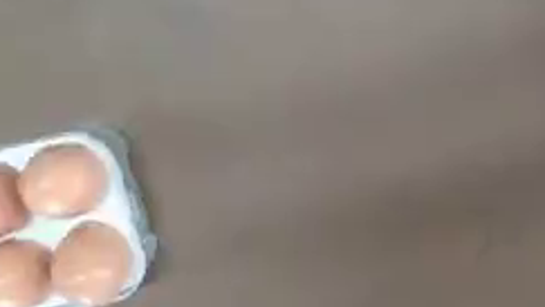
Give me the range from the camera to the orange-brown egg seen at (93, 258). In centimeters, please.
Roughly 47.6 cm from the viewpoint.

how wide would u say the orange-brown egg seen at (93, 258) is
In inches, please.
It measures about 1.6 in.

